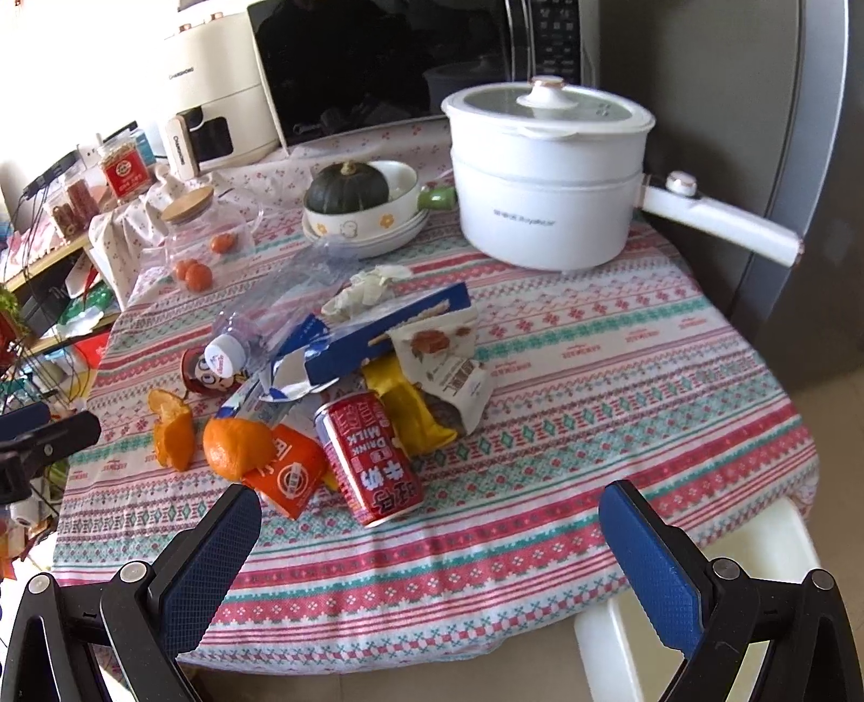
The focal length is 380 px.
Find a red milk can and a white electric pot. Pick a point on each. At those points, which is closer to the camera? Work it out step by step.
Red milk can: pixel (373, 459), depth ≈ 23.2 cm
White electric pot: pixel (546, 184), depth ≈ 33.1 cm
Compare the depths: 23.2 < 33.1
Closer: red milk can
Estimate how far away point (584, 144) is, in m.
0.288
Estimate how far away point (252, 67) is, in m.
0.461
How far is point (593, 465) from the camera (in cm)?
26.7
